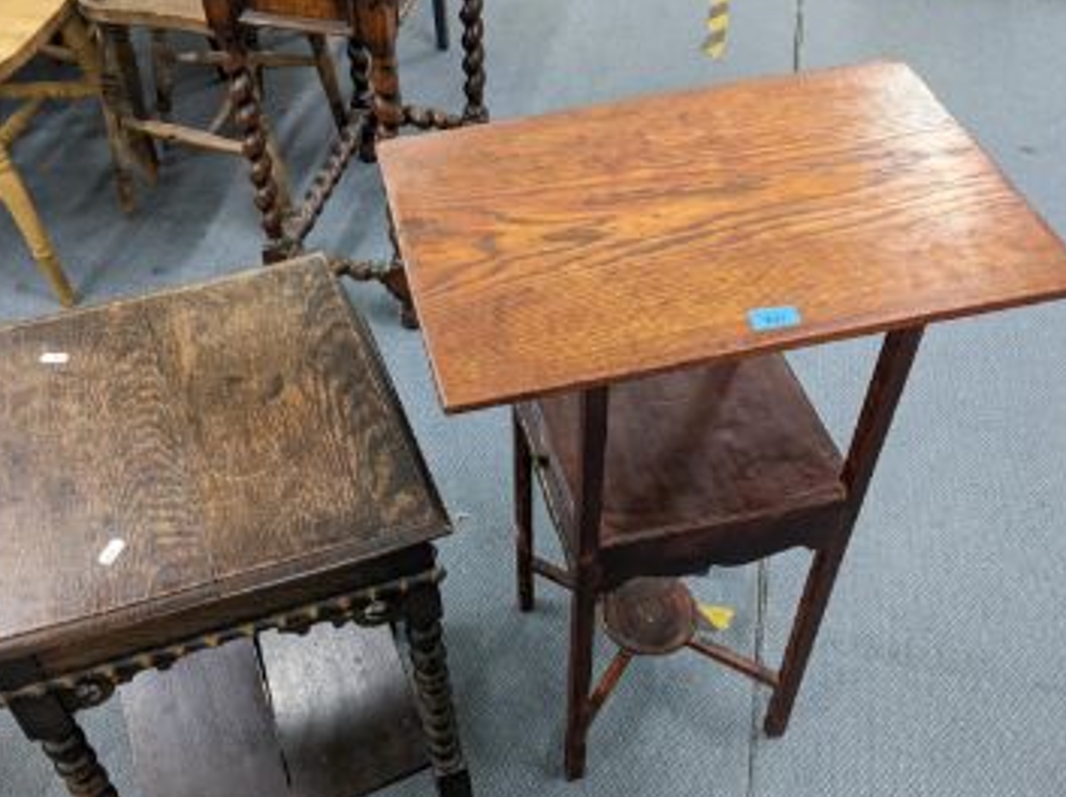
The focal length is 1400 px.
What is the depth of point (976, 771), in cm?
173.1
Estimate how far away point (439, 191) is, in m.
1.232
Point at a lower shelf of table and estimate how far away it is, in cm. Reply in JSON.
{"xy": [267, 735], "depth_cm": 160.9}
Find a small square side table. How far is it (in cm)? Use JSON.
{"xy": [203, 560], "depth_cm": 120.2}
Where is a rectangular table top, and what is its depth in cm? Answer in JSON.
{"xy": [708, 230], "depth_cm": 117.7}
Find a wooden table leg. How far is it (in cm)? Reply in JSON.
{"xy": [856, 490], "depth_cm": 138.1}
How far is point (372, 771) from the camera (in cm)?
156.8
